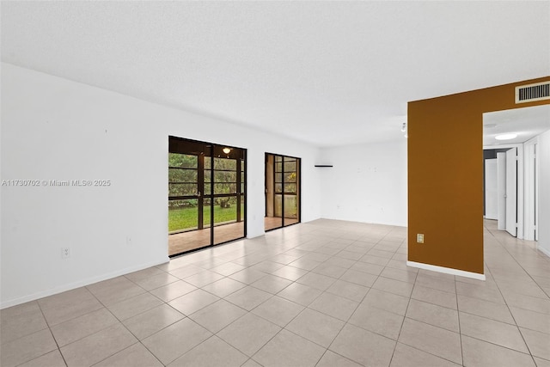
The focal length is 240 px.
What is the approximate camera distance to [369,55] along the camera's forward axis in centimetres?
251

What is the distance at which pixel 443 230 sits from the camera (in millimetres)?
3629

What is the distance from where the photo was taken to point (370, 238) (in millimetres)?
5816

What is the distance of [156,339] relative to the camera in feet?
6.88

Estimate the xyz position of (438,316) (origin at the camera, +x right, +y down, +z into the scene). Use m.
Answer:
(1.68, 1.37, 2.43)

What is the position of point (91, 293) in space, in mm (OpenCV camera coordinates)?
(-2318, 1390, 2990)

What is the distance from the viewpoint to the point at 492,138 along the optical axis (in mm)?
5691

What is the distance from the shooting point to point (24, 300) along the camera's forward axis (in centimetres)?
276

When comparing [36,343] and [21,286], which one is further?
[21,286]

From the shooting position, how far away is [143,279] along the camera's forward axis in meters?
3.40

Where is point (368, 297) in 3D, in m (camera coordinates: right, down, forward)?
(1.11, 1.37, 2.83)

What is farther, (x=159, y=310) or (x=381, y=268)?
(x=381, y=268)

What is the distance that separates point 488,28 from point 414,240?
116 inches

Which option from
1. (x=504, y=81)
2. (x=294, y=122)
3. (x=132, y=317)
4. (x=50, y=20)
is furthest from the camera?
(x=294, y=122)

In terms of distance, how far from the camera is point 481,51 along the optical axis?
2.43m

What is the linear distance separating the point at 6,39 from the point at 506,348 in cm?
526

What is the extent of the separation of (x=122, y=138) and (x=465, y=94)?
5168 mm

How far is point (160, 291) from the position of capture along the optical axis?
3020 mm

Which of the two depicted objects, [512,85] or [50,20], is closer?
[50,20]

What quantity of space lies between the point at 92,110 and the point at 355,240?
5.58m

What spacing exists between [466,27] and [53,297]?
522 cm

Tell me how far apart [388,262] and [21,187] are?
526 centimetres

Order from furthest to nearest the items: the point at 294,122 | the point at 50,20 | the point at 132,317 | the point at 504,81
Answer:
1. the point at 294,122
2. the point at 504,81
3. the point at 132,317
4. the point at 50,20
